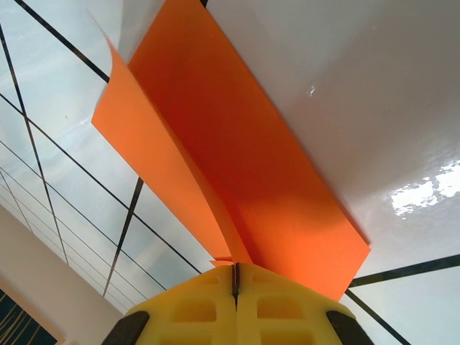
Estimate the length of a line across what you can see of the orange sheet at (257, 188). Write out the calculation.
Real span ≈ 11.6 cm
Opposite edges: (136, 52), (345, 287)
Span in pixels = √((345 − 136)² + (287 − 52)²) = 314 px
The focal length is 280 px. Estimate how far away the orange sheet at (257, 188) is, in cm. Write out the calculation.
Depth = focal length × real span ÷ span in pixels = 280 × 11.6 ÷ 314 = 10.3 cm
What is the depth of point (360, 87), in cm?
6.6
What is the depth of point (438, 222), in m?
0.075
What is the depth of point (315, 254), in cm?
10.5
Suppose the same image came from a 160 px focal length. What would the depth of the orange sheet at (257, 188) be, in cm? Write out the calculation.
Depth = focal length × real span ÷ span in pixels = 160 × 11.6 ÷ 314 = 5.9 cm
